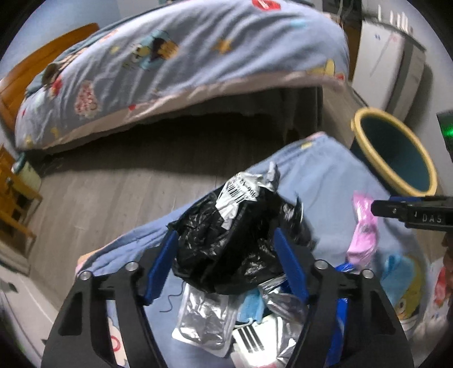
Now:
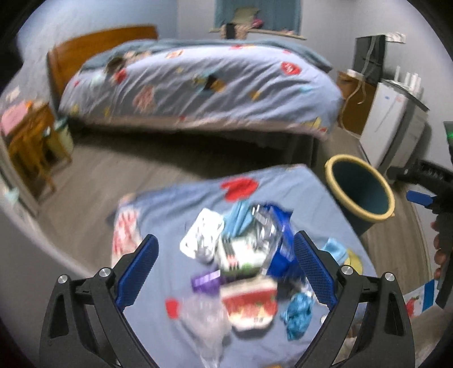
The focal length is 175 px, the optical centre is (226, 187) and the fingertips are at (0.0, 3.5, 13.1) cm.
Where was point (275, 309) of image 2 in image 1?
out of view
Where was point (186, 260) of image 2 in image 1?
[190, 354]
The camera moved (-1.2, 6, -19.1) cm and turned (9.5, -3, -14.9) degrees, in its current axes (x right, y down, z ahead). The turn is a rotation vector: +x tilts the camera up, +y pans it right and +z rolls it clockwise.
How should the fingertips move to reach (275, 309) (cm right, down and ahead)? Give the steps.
In image 1: out of view, so can't triangulate
Depth by eye ≈ 19.6 cm
Right of the camera ≈ 6.9 cm
Down from the camera ≈ 17.3 cm
Offset = (right, down, depth) - fingertips = (6.9, 17.3, 19.6) - (0.0, 3.5, 13.1) = (6.9, 13.8, 6.5) cm
Would closing now pinch that exact spot? no
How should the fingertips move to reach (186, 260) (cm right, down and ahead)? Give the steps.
In image 1: (190, 354)
Lens distortion: too large to triangulate
Depth by eye ≈ 29.0 cm
Right of the camera ≈ -7.3 cm
Down from the camera ≈ 13.3 cm
Offset = (right, down, depth) - fingertips = (-7.3, 13.3, 29.0) - (0.0, 3.5, 13.1) = (-7.3, 9.8, 15.9) cm
Would closing now pinch that exact spot? no
